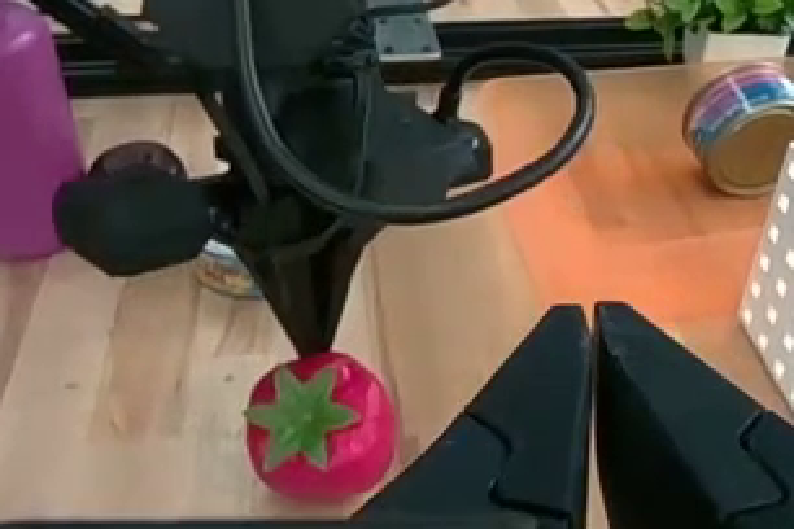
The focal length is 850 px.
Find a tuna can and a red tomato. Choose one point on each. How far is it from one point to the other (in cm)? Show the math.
Tuna can: at (745, 110), depth ≈ 55.0 cm
Red tomato: at (317, 405), depth ≈ 35.5 cm
Difference across the image ≈ 27.4 cm
Depth difference = 55.0 - 35.5 = 19.5 cm
Distance = √(difference across the image² + depth difference²) = √(27.4² + 19.5²) = 33.6 cm
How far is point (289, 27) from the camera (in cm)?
29.3
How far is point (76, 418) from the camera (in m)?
0.403
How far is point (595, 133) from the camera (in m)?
0.645
